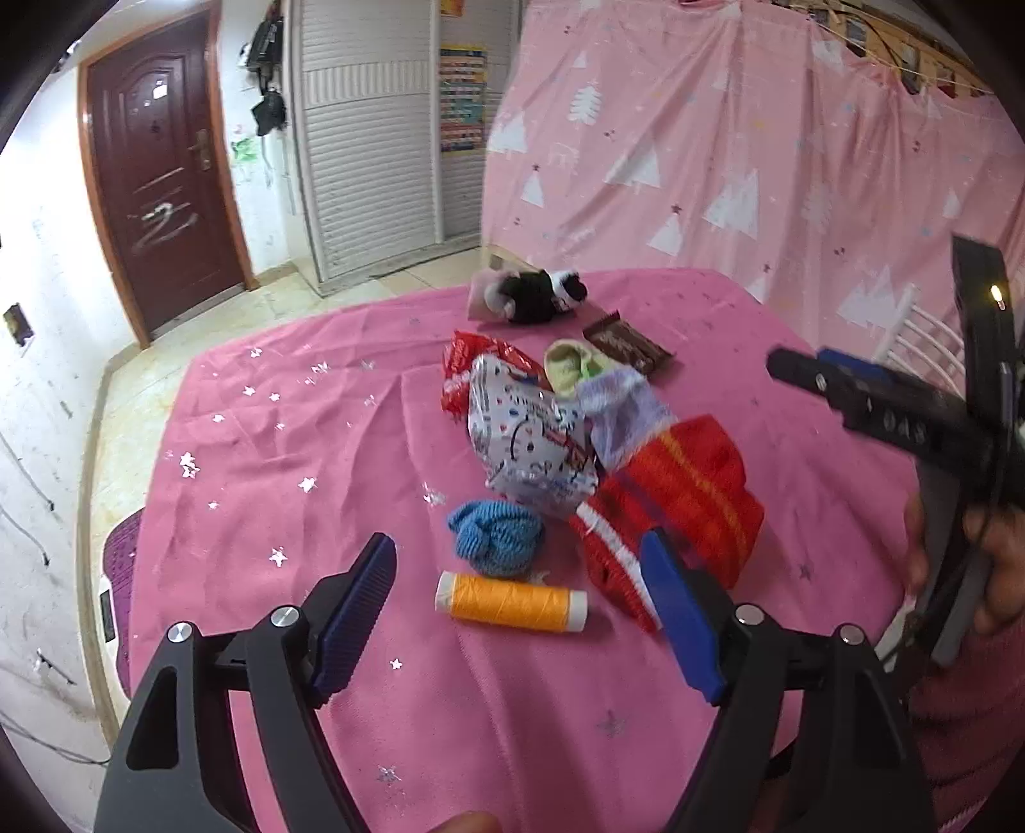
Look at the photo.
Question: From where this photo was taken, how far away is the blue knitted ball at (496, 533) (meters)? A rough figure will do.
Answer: 0.15

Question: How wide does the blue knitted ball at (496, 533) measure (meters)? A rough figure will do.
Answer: 0.04

